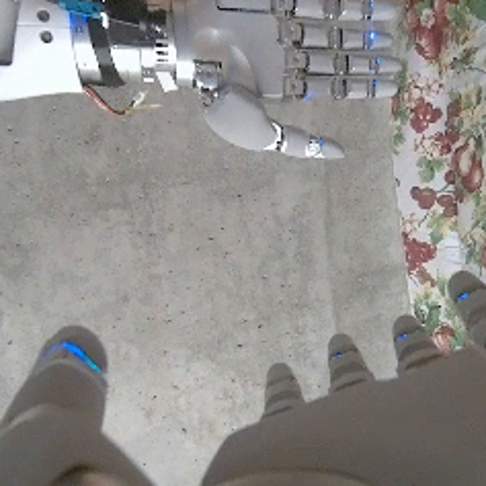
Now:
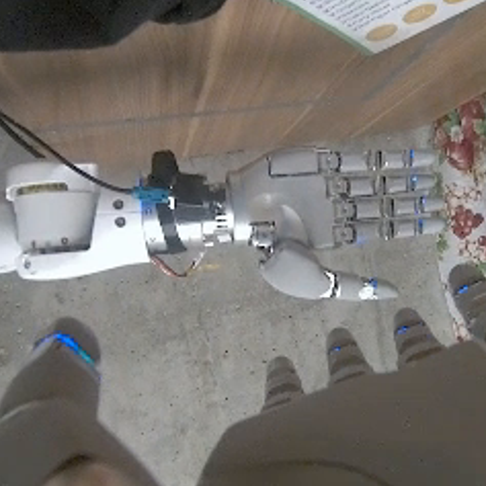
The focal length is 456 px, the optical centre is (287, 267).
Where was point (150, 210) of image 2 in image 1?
[81, 28]
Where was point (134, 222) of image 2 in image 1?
[62, 39]
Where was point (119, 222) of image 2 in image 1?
[45, 37]
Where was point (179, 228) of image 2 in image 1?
[115, 55]
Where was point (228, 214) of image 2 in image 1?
[170, 45]
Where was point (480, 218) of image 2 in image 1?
[439, 113]
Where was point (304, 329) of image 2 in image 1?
[253, 210]
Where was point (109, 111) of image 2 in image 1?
out of view
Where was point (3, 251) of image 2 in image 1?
out of view
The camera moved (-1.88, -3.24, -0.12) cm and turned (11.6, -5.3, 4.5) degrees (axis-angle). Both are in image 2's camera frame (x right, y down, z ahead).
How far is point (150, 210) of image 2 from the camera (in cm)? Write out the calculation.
Match in image 1: (81, 28)
Lens distortion: small, but non-square pixels can throw off triangulation
Estimated depth ≈ 35.7 cm
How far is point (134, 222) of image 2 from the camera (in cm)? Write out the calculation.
Match in image 1: (62, 39)
Lens distortion: small, but non-square pixels can throw off triangulation
Estimated depth ≈ 35.8 cm
